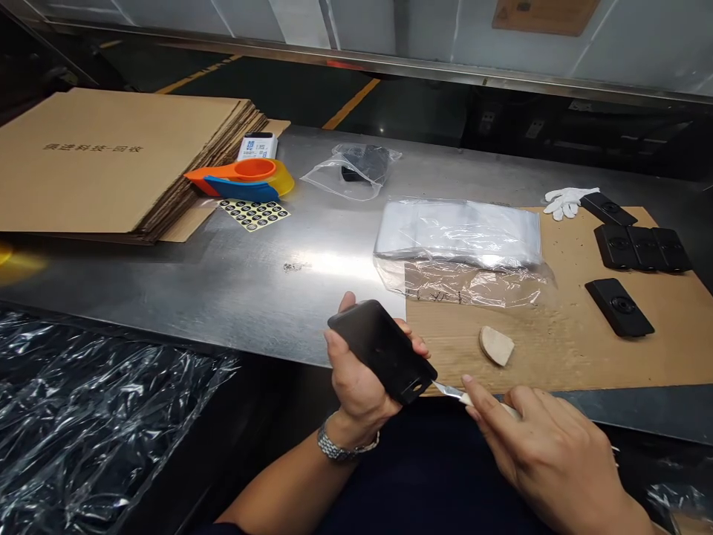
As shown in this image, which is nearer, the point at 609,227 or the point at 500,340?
the point at 500,340

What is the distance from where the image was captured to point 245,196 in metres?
0.552

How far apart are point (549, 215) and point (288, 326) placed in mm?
563

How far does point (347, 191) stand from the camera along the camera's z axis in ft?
1.665

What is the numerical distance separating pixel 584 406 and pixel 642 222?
1.531 ft

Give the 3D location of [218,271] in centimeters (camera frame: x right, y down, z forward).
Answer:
(-23.0, 0.9, 48.3)

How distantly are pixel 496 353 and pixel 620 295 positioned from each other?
0.251 m

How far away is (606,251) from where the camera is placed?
34.3 cm

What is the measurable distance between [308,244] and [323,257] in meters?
0.048

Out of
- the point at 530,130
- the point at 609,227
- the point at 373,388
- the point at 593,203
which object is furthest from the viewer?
the point at 530,130

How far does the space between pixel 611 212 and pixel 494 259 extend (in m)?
0.318

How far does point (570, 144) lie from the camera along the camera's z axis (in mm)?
1097

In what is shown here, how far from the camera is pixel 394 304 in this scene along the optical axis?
38.5 centimetres

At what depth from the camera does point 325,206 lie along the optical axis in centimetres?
51.6

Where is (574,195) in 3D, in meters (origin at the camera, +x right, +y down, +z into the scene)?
(0.474, -0.213, 0.421)

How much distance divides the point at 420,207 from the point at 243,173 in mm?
368

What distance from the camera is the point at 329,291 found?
1.369 ft

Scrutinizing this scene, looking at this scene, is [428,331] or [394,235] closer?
[428,331]

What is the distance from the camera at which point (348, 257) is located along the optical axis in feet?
1.455

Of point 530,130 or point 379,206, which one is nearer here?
point 379,206

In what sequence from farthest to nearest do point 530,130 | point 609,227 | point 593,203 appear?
1. point 530,130
2. point 593,203
3. point 609,227

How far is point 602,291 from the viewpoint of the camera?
12.01 inches

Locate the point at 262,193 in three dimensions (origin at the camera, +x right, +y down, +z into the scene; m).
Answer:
(-0.178, -0.195, 0.529)
